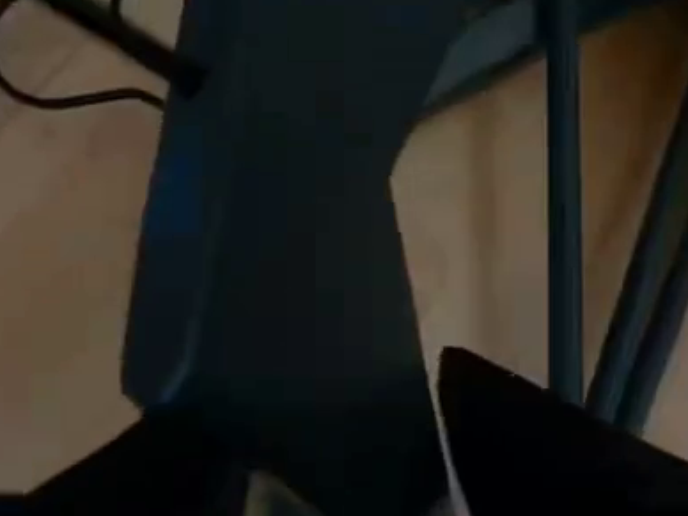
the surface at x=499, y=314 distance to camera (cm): 20.8
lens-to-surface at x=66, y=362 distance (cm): 16.7
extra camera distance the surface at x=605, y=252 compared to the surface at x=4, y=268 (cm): 5.6
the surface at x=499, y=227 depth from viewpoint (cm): 21.7
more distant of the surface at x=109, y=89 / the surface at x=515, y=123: surface at x=515, y=123
